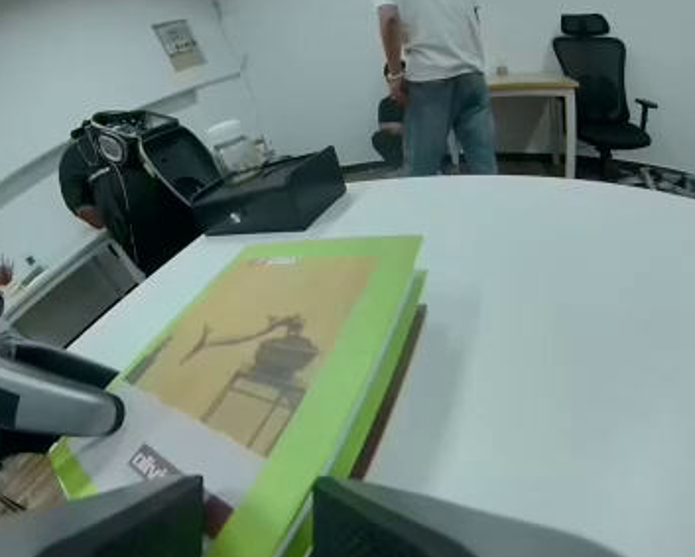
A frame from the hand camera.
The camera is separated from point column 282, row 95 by 309.7 centimeters.
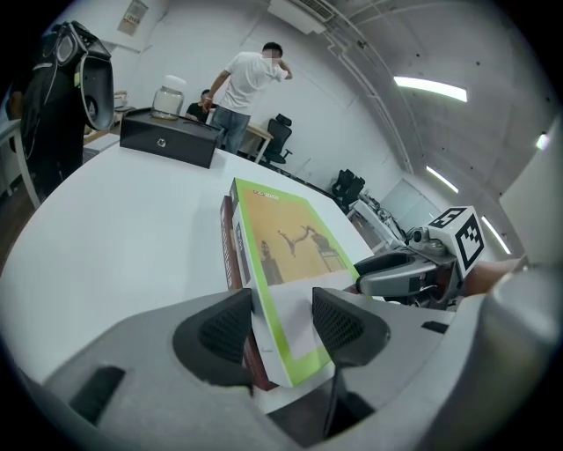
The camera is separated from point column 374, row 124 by 267.8 centimeters.
